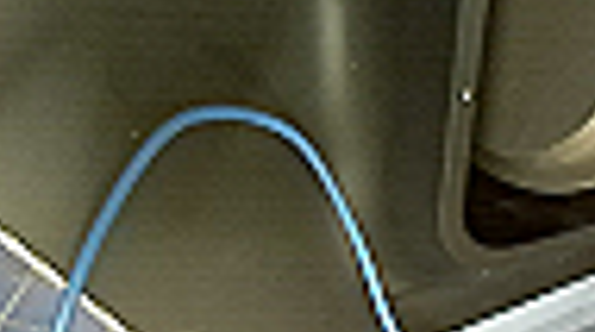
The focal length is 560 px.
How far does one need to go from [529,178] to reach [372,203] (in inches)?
2.26

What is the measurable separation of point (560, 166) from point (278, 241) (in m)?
0.10

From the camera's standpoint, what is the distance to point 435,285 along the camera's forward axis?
253 millimetres

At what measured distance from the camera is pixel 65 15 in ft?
0.52

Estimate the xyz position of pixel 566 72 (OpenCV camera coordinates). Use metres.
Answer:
(0.078, -0.027, 0.165)

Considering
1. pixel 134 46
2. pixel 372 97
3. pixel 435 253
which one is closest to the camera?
pixel 134 46

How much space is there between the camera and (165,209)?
187mm

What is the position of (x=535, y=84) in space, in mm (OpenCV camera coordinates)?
(73, -25, 175)

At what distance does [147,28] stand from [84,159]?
0.147ft

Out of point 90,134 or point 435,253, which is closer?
point 90,134

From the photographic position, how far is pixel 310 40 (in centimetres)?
19.4

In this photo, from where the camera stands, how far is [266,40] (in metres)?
0.19

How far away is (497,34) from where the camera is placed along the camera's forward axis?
0.602 feet

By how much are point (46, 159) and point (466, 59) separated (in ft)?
0.44

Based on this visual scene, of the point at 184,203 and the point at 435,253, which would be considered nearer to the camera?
the point at 184,203

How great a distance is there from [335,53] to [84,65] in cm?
8.4

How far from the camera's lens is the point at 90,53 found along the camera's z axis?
163 millimetres

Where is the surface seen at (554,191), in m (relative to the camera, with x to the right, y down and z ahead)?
(0.085, 0.008, 0.189)

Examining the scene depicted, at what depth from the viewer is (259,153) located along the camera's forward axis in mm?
198

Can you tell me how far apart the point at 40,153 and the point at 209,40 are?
62 millimetres

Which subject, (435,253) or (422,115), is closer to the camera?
(422,115)

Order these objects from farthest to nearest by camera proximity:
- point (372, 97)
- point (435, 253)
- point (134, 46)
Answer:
point (435, 253) > point (372, 97) > point (134, 46)

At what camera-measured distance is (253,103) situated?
19.2 centimetres
